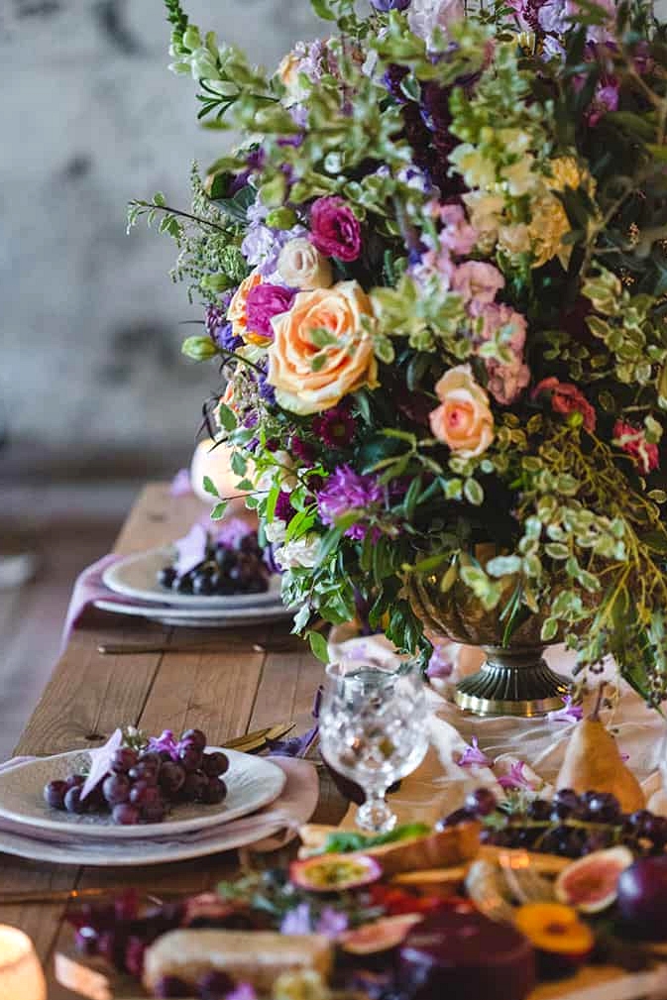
Operator: Which of these two is the bigger thing: the bunch of dark grape at (146,783), the ceramic plate at (198,616)? Answer in JSON.
Robot: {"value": "ceramic plate"}
Operator: So how long's the glass goblet, in m? Answer in JSON.
Robot: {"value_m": 0.14}
Operator: Find the true width of the pear. Give it in m. Answer in JSON.
Robot: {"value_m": 0.06}
Operator: Checking: how far is the gold footed urn vase from my camera right now, in m? Answer in JSON.
Robot: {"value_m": 2.30}
Operator: Jaw opening for the glass goblet, in m? Answer in JSON.
Robot: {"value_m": 0.09}
Operator: How far is the pear from me, looking through this camera, in m? Answer in JSON.
Robot: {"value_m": 1.93}
Operator: Depth to the bunch of dark grape at (146,783), please. Give it in m. Answer in JSON.
Robot: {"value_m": 1.95}
